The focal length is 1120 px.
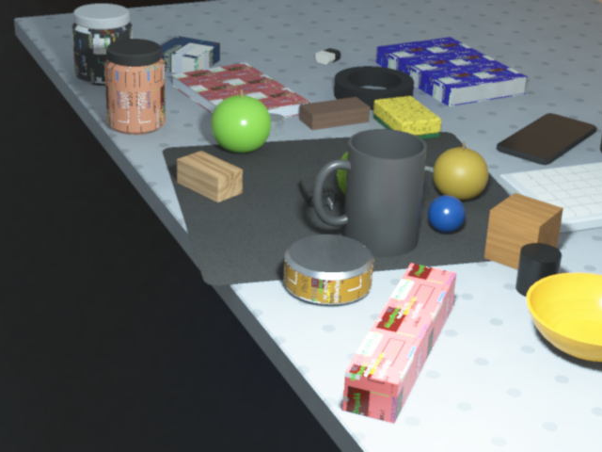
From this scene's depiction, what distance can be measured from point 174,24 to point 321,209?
774mm

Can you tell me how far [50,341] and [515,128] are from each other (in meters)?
1.420

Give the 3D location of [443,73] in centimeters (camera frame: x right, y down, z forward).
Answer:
(20.0, -21.3, 156.7)

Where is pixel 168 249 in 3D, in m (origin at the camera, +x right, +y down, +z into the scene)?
(-0.345, 0.060, 2.942)

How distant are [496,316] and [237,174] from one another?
0.351 metres

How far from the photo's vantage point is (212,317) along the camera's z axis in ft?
8.692

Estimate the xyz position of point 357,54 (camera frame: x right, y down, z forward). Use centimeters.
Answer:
(8.7, -26.2, 170.9)

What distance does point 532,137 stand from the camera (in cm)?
141.9

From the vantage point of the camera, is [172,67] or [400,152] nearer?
[400,152]

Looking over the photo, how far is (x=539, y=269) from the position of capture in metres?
1.059

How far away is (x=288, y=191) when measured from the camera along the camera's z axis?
1.266 metres

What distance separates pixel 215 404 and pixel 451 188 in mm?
1236

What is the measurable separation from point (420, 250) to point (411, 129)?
28.9 centimetres

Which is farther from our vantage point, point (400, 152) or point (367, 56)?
point (367, 56)

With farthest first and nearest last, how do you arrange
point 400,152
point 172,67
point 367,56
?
point 367,56
point 172,67
point 400,152

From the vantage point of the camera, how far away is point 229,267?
43.55 inches

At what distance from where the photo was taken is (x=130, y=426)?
227.5 cm

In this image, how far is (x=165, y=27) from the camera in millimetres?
1787

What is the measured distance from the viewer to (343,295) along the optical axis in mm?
1041

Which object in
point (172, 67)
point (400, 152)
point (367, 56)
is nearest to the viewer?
point (400, 152)

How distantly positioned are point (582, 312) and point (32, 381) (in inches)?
63.49

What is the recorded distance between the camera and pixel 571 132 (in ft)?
4.717
